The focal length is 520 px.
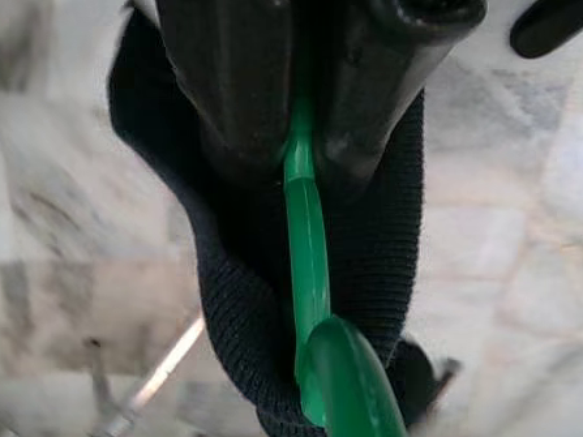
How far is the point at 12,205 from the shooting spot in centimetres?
96.9

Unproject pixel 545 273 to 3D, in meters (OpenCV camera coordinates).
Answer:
(0.431, 0.094, 0.903)

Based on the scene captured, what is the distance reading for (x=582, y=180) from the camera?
2.701ft

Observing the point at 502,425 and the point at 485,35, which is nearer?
the point at 485,35

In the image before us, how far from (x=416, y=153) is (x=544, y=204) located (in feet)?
2.726

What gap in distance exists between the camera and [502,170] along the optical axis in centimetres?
82.7

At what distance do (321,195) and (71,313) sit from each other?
3.657 ft

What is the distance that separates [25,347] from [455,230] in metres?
0.959

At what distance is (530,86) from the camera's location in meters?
0.766

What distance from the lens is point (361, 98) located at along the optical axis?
6.5 cm

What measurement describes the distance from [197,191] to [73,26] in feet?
2.786

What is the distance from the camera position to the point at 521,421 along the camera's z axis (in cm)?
107.0

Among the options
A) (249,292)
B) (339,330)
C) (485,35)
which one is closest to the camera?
(339,330)

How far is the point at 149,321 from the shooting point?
106.1 cm

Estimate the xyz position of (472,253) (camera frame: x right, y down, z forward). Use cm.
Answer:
(30.7, 6.1, 89.9)

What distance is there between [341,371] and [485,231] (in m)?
0.875

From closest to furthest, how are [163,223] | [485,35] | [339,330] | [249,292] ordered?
[339,330]
[249,292]
[485,35]
[163,223]

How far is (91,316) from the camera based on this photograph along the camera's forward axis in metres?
1.074

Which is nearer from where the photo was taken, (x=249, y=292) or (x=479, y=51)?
(x=249, y=292)

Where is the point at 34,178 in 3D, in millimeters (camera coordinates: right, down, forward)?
(-479, -75, 937)

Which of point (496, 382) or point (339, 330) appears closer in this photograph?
point (339, 330)

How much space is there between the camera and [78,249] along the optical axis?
999 millimetres
